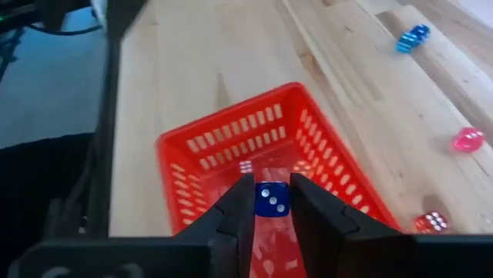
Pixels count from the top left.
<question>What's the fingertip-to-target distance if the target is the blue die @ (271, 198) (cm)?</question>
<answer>1.0 cm</answer>
